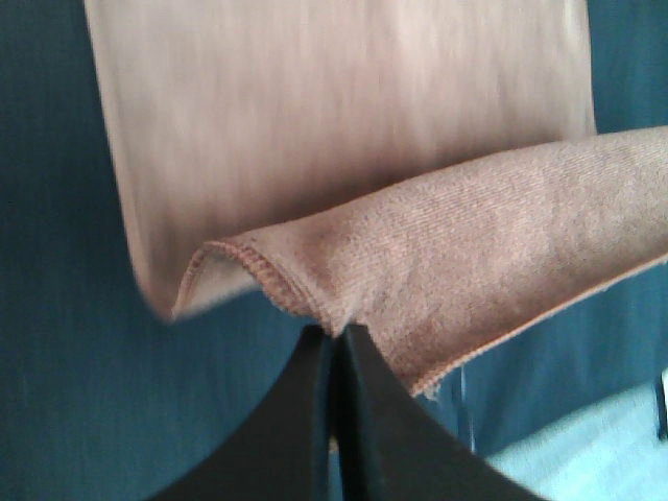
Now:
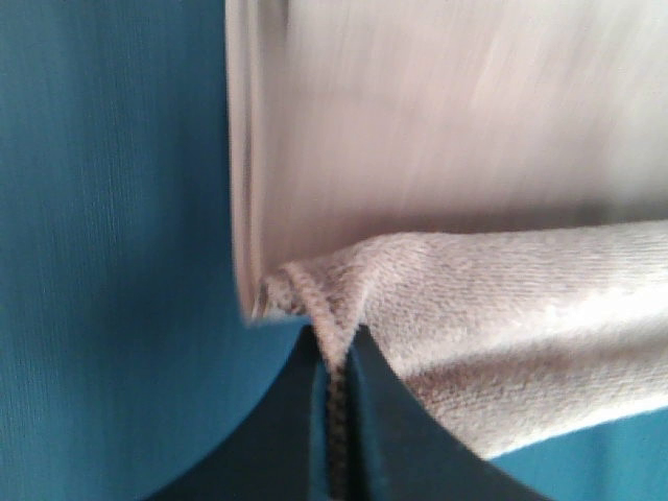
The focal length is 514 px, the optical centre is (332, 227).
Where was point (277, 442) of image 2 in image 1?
on the gripper
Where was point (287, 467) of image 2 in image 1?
on the gripper
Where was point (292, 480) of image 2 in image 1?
on the gripper
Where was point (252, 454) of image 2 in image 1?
on the gripper
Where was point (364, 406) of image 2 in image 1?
on the gripper
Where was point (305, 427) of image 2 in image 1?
on the gripper
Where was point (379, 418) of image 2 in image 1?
on the gripper
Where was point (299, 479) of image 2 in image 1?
on the gripper
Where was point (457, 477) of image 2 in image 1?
on the gripper
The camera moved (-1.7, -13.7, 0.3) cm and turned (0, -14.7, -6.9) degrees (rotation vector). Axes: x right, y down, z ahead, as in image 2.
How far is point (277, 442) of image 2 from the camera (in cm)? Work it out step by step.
Match in image 1: it moves with the camera, so can't triangulate
Depth ≈ 7.2 cm
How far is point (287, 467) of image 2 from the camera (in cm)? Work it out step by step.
Match in image 1: it moves with the camera, so can't triangulate
Depth ≈ 6.6 cm
